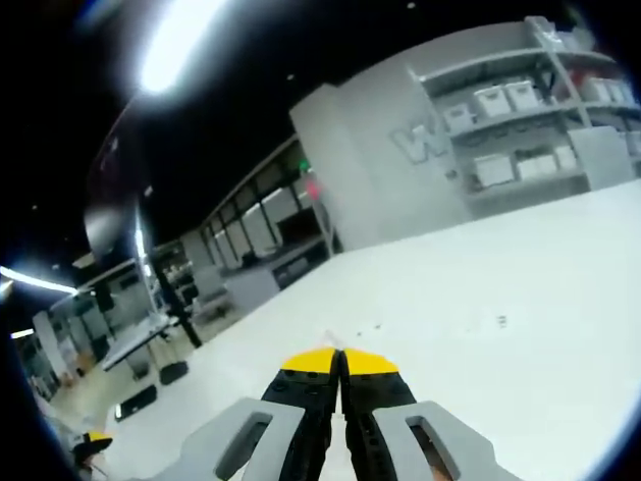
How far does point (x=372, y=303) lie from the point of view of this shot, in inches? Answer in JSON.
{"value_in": 17.4}
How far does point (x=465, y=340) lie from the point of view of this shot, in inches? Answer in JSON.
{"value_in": 8.3}
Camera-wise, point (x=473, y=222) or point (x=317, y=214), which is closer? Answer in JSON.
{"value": "point (x=473, y=222)"}
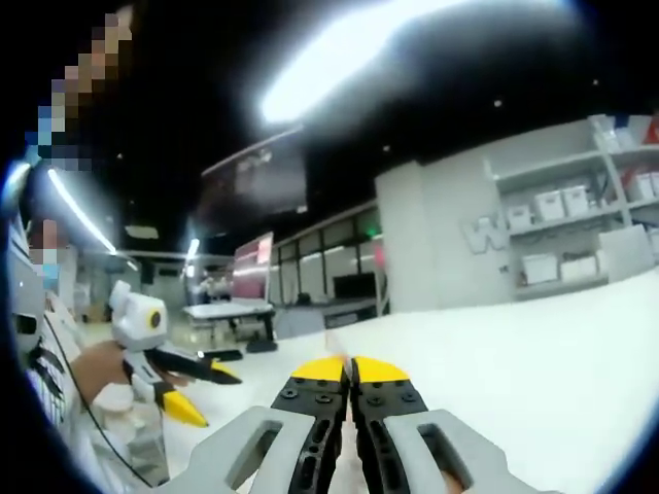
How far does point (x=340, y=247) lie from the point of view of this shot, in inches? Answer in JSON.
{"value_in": 173.2}
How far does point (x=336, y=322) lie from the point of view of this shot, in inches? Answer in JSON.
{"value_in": 94.5}
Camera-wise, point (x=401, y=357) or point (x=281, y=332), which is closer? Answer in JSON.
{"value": "point (x=401, y=357)"}
